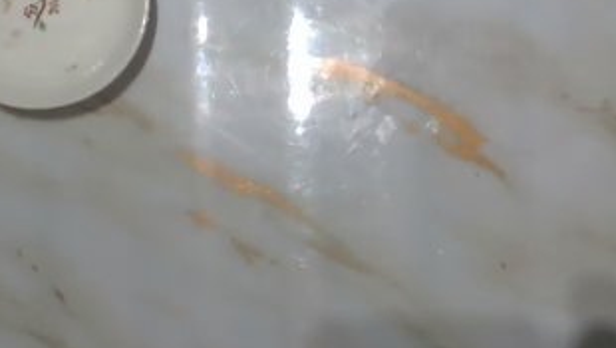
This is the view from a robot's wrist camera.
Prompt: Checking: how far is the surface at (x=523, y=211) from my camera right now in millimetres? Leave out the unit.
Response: 425

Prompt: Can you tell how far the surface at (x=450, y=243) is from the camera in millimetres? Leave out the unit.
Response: 425

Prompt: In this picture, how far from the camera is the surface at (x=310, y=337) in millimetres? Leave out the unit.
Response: 425

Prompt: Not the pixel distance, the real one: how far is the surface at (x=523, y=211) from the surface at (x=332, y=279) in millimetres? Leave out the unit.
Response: 96

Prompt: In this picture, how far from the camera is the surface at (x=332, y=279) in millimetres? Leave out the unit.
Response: 426

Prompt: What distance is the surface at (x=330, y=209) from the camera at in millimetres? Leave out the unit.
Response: 426

